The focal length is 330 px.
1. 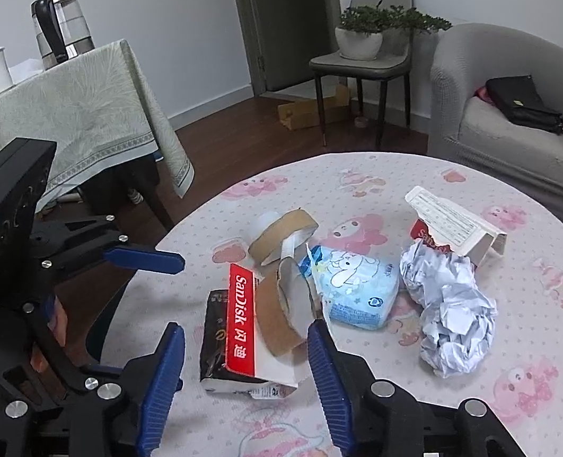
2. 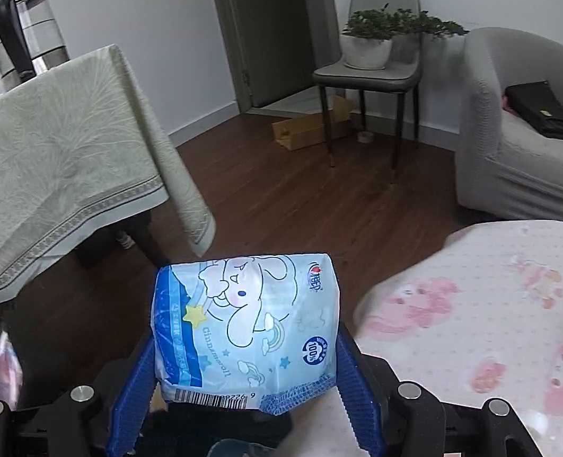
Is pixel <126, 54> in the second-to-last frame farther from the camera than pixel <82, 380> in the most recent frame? Nope.
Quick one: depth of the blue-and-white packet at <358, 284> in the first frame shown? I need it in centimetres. 23.6 cm.
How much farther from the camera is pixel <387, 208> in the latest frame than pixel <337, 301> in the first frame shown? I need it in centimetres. 94.1 cm.
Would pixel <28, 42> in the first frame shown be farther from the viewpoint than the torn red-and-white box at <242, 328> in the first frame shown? Yep.
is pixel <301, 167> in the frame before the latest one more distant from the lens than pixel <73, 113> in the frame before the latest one Nope.
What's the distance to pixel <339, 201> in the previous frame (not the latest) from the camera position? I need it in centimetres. 34.2 cm.
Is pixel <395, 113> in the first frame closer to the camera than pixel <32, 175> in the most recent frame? Nope.
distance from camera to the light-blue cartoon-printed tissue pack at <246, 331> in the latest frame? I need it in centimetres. 10.6 cm.
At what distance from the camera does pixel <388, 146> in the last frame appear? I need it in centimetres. 156.6 cm.
